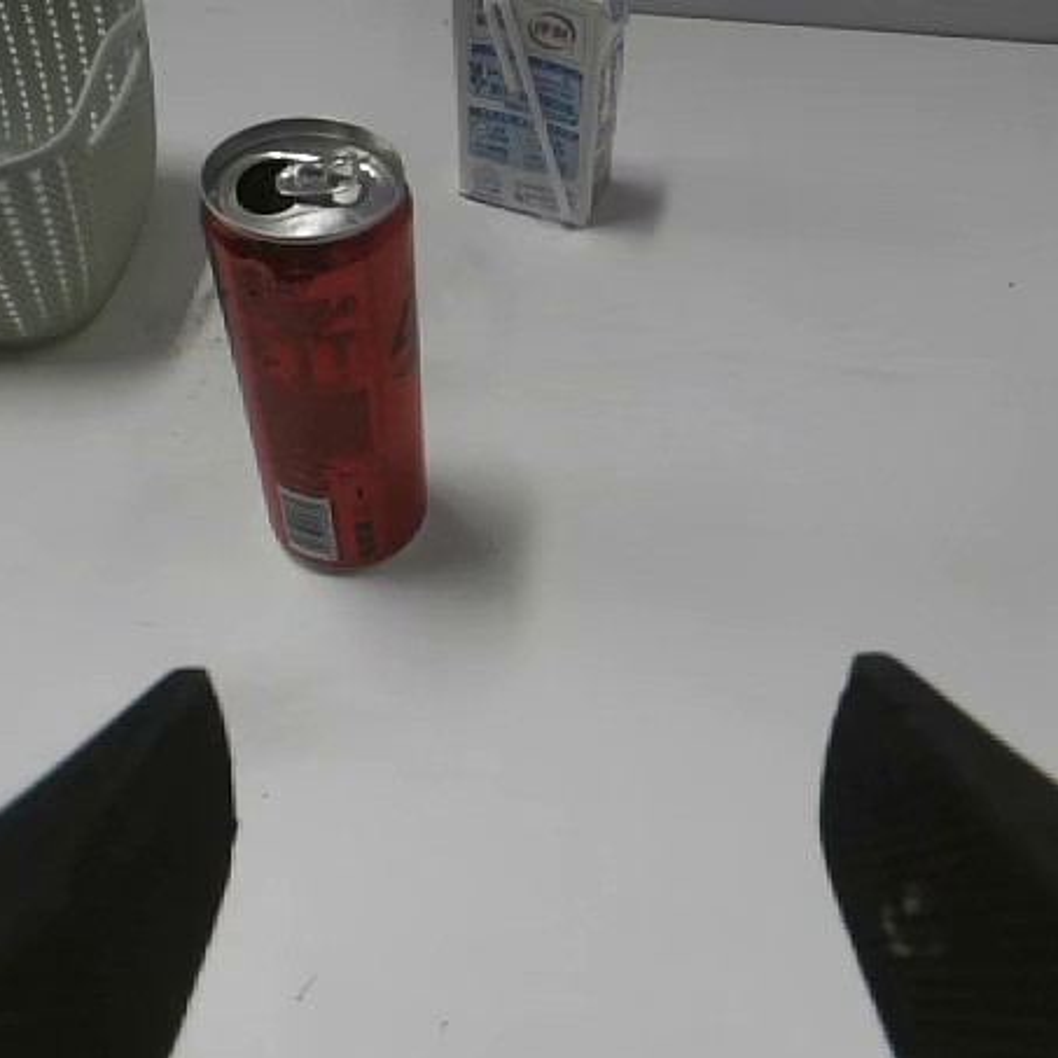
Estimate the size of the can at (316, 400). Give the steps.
True span: about 14.1 cm
Endpoints: (302, 119), (325, 564)
Span in the image = sqrt((325 - 302)^2 + (564 - 119)^2) = 446 px
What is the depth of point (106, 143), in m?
0.402
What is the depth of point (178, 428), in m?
0.425
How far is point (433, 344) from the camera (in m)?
0.459
